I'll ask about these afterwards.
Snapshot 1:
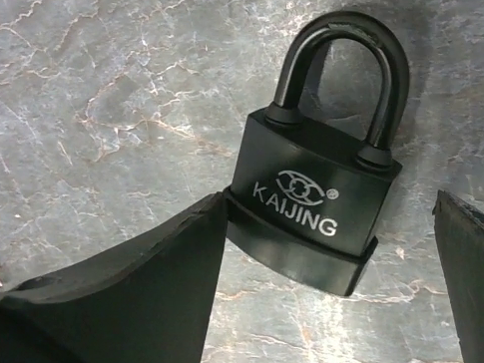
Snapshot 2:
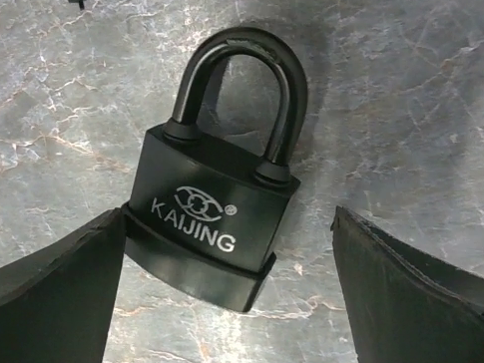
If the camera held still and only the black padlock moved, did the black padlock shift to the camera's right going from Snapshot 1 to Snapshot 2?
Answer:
No.
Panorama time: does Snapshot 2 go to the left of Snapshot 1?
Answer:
No.
